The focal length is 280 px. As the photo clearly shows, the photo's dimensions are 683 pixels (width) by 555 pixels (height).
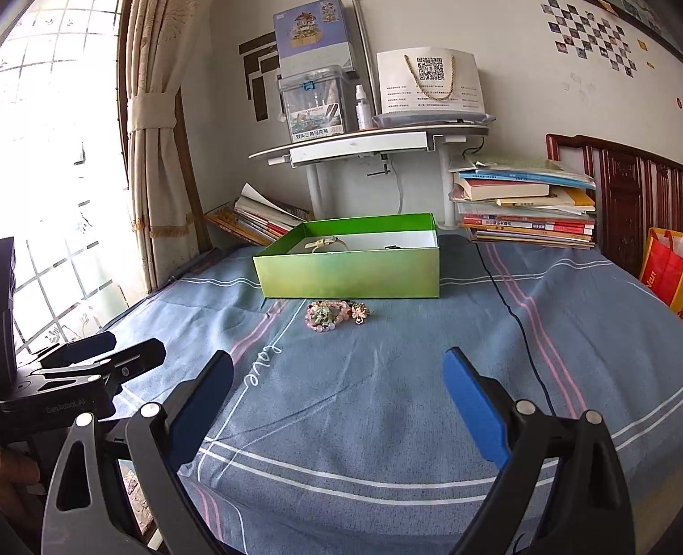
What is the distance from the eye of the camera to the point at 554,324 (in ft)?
0.830

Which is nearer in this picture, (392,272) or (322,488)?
(322,488)

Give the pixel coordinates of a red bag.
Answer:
(669,266)

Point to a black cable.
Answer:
(524,336)

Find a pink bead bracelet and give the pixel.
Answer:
(325, 316)

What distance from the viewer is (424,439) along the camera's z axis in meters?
0.178

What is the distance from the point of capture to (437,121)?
15.47 inches

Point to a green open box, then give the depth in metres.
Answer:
(350,269), 0.375 metres

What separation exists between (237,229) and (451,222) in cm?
56.5

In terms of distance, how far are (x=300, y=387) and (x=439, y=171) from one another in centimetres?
63.8

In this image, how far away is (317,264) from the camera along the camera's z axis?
0.385 m

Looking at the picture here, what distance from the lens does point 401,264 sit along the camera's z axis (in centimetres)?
35.2

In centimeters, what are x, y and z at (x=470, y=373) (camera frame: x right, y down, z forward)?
(4.6, 3.4, 8.5)

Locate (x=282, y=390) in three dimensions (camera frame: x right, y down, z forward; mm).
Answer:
(-58, 111, 249)

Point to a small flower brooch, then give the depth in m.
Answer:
[360, 311], 0.342 m

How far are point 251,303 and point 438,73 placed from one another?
61.1 cm

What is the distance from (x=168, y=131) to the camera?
1.599ft

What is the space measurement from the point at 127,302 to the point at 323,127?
2.244 feet

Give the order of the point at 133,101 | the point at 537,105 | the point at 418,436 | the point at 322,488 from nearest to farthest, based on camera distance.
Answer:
the point at 322,488 < the point at 418,436 < the point at 133,101 < the point at 537,105

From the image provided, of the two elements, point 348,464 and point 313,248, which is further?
point 313,248

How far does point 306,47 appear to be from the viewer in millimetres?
520

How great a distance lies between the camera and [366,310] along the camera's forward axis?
344 millimetres
